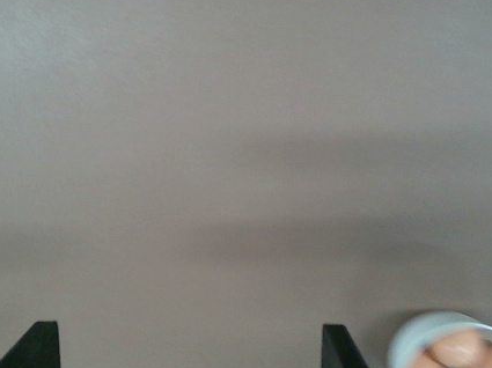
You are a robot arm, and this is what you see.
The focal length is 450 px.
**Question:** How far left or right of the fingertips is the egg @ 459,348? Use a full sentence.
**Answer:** The off-center distance of the egg @ 459,348 from the gripper centerline is 216 mm right.

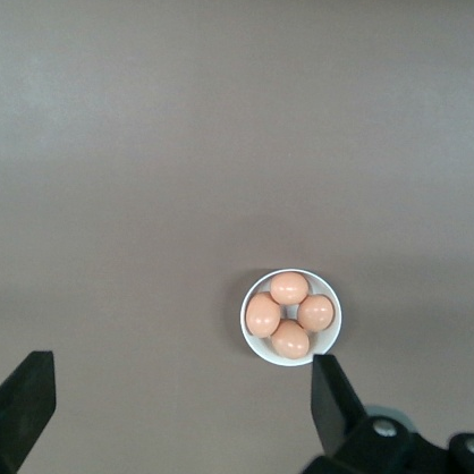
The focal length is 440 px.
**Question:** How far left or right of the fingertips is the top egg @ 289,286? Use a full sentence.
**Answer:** The off-center distance of the top egg @ 289,286 from the gripper centerline is 100 mm right.

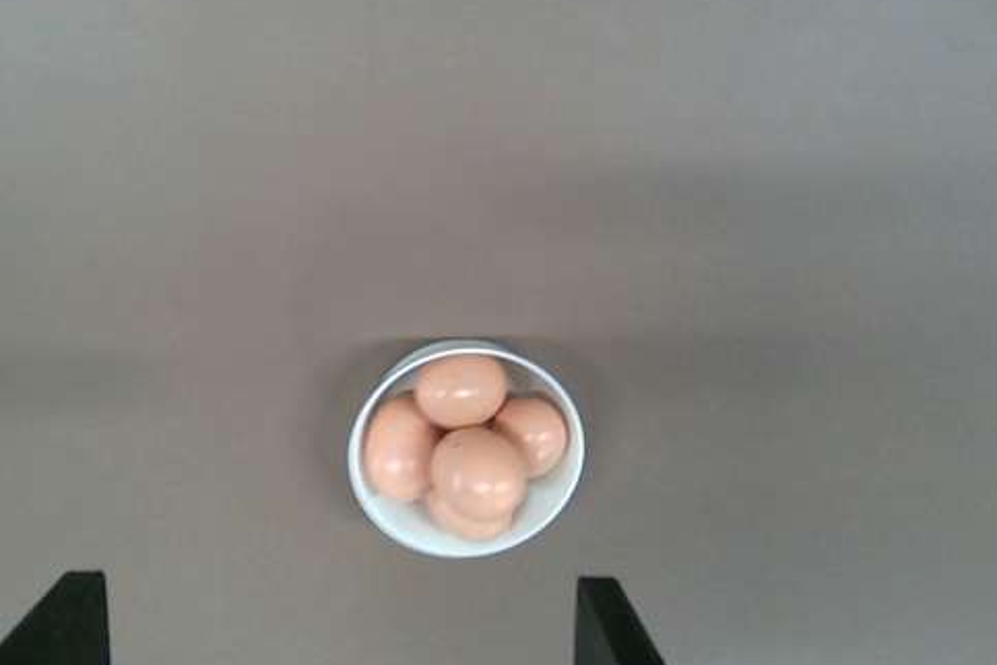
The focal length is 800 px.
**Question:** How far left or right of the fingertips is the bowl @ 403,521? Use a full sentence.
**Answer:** The off-center distance of the bowl @ 403,521 from the gripper centerline is 14 mm right.

